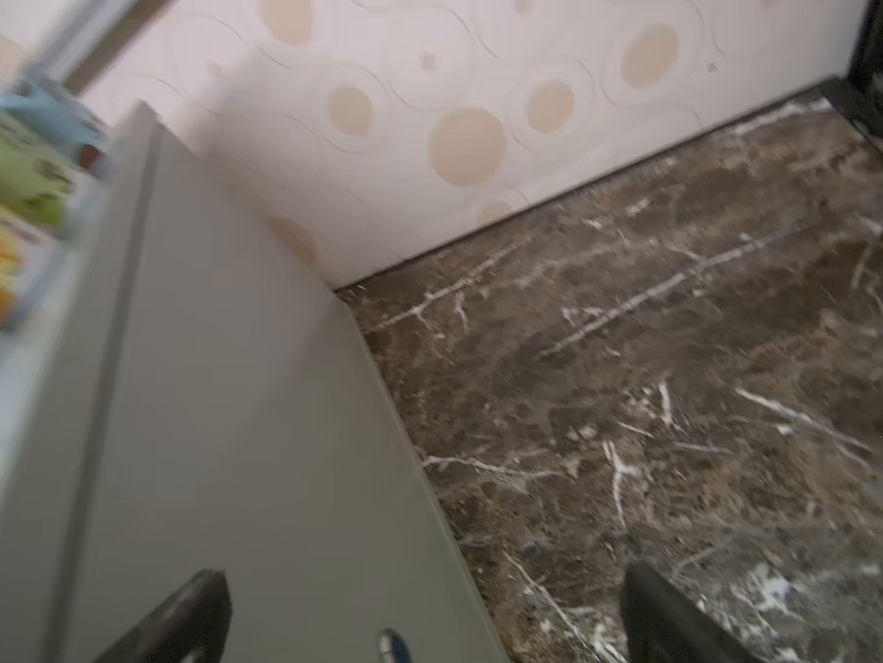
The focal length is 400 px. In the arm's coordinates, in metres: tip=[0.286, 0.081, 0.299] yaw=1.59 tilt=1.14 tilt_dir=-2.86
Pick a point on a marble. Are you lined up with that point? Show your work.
Marble: pixel (690, 371)
Spot straight below the gripper: (610, 630)
Error right in the image ≈ 0.116 m
Error up in the image ≈ 0.184 m
Image right, in the arm's axes = (cos(yaw), sin(yaw)) = (cos(1.59), sin(1.59)) = (-0.019, 1.000)
Image up, in the arm's axes = (-sin(yaw), cos(yaw)) = (-1.000, -0.019)
Move = error right * image right + error up * image up = 0.116 * (-0.019, 1.000) + 0.184 * (-1.000, -0.019) = (-0.186, 0.113) m
New position = tip + move = (0.286, 0.081) + (-0.186, 0.113) = (0.100, 0.194) m
Length of the move = sqrt((-0.186)^2 + 0.113^2) = 0.218 m
Lined up (within 0.02 m)? 0.218 >= 0.02, so no
